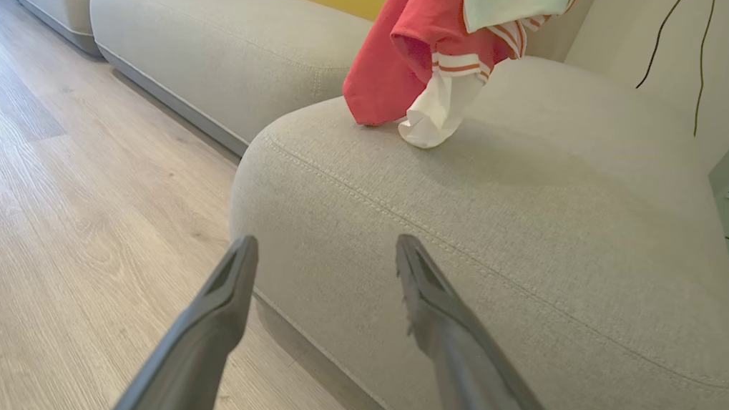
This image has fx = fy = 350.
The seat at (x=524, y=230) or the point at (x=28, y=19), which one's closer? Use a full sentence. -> Comparing the point at (x=28, y=19) and the seat at (x=524, y=230), the smaller distance from the camera belongs to the seat at (x=524, y=230).
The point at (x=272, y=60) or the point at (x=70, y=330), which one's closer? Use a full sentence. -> Comparing the point at (x=70, y=330) and the point at (x=272, y=60), the smaller distance from the camera belongs to the point at (x=70, y=330).
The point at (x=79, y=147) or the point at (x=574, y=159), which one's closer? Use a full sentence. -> Comparing the point at (x=574, y=159) and the point at (x=79, y=147), the smaller distance from the camera belongs to the point at (x=574, y=159).
